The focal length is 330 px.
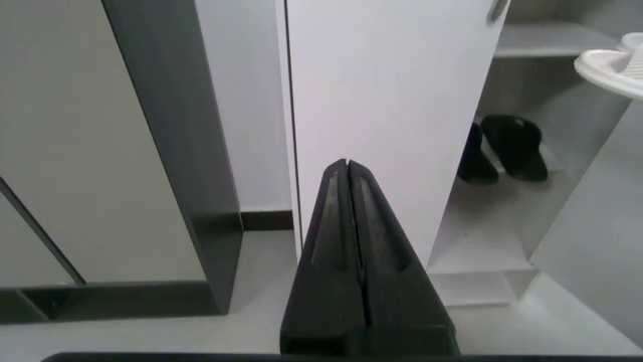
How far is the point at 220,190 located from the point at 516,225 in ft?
2.05

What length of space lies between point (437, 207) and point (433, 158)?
0.10m

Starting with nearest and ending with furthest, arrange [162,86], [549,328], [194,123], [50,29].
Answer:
[50,29]
[162,86]
[194,123]
[549,328]

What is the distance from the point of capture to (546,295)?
0.73m

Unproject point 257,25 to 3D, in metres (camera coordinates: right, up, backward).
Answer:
(-0.106, 0.282, -0.591)

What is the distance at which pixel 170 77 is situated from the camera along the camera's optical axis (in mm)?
463

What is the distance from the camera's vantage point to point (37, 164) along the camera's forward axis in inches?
17.75

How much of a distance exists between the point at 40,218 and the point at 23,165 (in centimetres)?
10.5

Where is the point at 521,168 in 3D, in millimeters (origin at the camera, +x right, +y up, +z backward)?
(333, 26, -539)

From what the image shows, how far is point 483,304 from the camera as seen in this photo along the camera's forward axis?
71.9 cm

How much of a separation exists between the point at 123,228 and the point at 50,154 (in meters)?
0.15

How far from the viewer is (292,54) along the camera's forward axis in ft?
1.20

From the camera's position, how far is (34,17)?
0.34 meters

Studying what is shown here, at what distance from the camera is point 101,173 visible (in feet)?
1.52

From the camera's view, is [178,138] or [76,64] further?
[178,138]

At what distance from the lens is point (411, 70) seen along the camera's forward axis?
38.6 cm

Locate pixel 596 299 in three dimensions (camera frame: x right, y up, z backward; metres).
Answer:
(0.464, -0.190, -0.549)

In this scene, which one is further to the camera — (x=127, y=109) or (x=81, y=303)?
(x=81, y=303)

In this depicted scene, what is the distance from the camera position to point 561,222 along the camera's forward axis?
1.830ft

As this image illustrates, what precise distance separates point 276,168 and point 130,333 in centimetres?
46.4

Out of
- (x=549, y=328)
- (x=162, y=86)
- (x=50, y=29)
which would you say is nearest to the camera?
(x=50, y=29)

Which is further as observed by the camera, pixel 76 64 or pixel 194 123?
pixel 194 123

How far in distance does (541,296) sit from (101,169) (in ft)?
2.88
